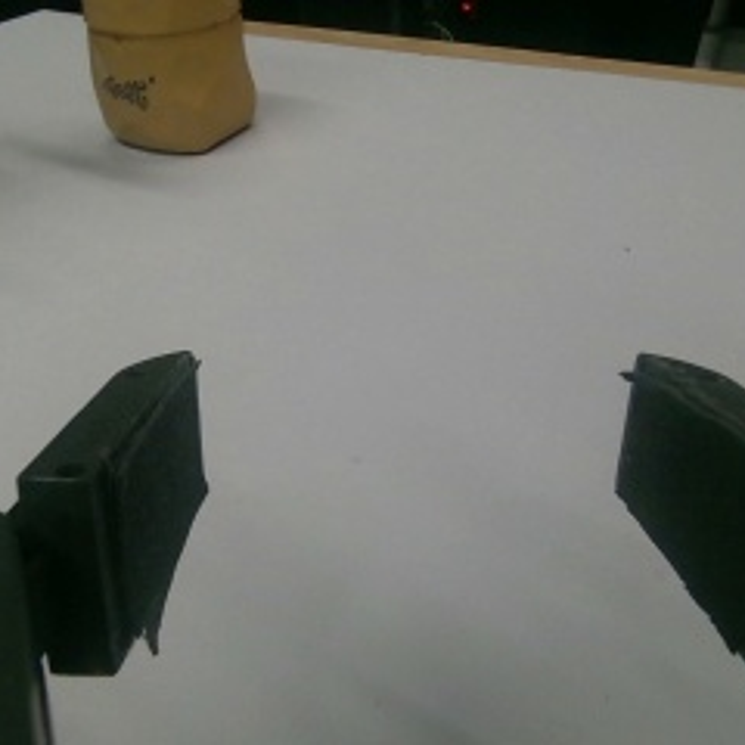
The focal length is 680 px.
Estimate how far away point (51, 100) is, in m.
0.427
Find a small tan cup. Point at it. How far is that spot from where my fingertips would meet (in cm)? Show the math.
Where the fingertips would meet: at (406, 411), depth ≈ 11.2 cm
Small tan cup: at (169, 63), depth ≈ 31.8 cm
Forward = object depth - fingertip depth = 31.8 - 11.2 = 20.6 cm
Right of the fingertips ≈ -9.6 cm
Down from the fingertips ≈ -15.3 cm
Distance = sqrt(forward^2 + right^2 + down^2) = sqrt(20.6^2 + (-9.6)^2 + (-15.3)^2) = 27.4 cm
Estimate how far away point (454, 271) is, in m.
0.249
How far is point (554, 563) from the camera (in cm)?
15.5
